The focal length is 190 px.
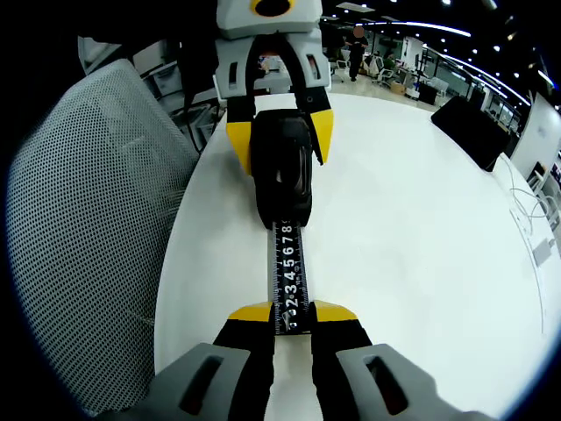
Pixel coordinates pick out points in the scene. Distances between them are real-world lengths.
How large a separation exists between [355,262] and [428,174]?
0.192 m

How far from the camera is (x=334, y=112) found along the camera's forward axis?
0.327m

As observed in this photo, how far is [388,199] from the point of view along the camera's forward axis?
183 mm

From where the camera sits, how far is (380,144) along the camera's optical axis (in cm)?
25.4

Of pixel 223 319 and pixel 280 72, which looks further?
pixel 280 72

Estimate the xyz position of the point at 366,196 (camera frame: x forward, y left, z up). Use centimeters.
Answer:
(18.6, -8.5, 2.0)

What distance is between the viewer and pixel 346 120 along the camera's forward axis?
30.4cm

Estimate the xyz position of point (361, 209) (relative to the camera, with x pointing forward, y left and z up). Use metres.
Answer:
(0.176, -0.074, 0.007)

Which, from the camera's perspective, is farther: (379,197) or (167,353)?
(379,197)

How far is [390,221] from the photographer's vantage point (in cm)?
16.6

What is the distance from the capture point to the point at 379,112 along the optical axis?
0.346 m

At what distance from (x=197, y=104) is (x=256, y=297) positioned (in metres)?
1.115

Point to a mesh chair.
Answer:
(88,219)

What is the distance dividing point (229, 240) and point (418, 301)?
17.4 cm

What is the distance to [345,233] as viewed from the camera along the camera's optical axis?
0.524 ft

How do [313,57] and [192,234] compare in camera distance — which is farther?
[192,234]

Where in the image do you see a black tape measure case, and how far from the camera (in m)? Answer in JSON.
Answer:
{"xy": [282, 172], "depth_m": 0.124}

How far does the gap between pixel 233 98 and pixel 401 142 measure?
0.920 ft

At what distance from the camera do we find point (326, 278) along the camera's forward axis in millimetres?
136
